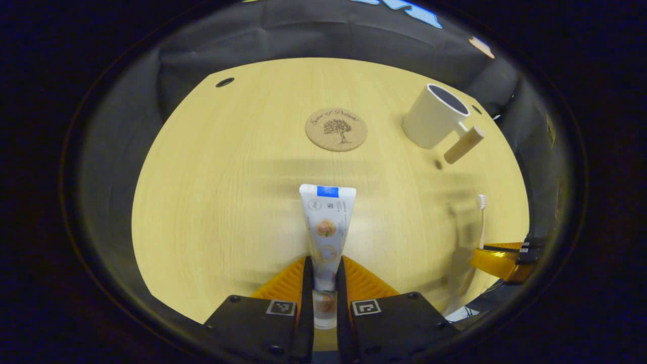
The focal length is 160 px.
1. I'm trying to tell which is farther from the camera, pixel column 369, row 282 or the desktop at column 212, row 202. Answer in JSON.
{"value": "desktop at column 212, row 202"}
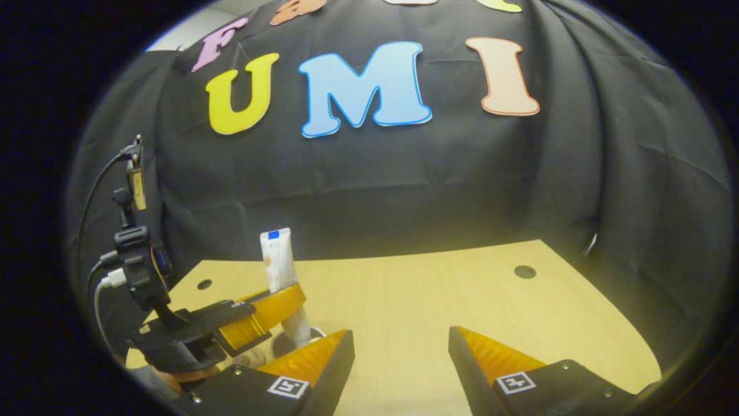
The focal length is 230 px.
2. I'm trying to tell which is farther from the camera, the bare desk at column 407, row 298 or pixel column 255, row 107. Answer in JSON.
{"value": "pixel column 255, row 107"}
